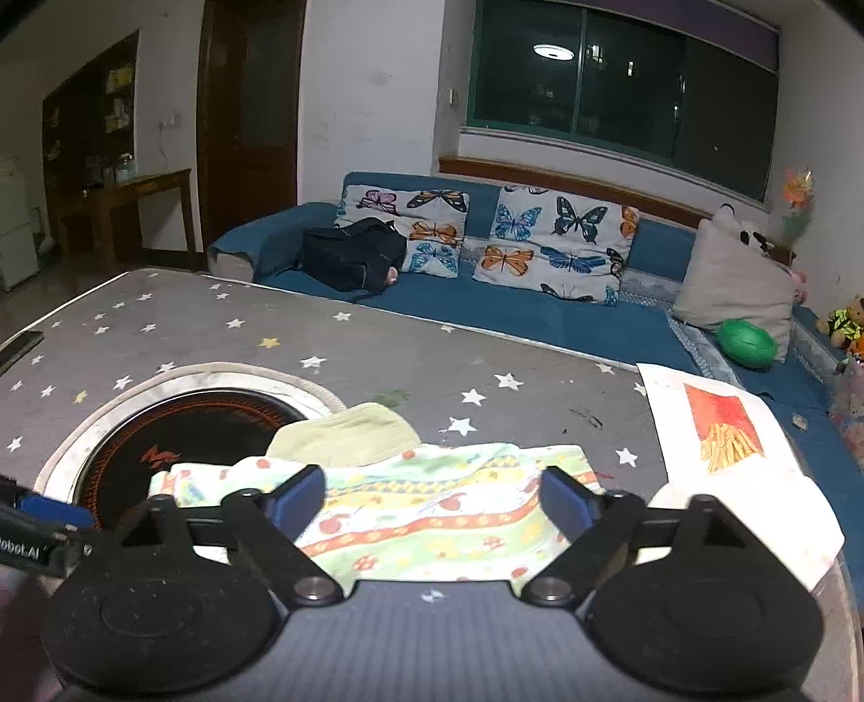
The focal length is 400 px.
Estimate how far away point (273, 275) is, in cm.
143.5
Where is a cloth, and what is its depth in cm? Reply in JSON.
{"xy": [364, 434], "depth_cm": 31.5}
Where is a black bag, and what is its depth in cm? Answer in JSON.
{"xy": [352, 257], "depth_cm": 137.4}
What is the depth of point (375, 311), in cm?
53.4
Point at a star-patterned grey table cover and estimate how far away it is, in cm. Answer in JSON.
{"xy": [463, 386], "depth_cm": 40.1}
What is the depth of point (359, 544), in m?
0.209
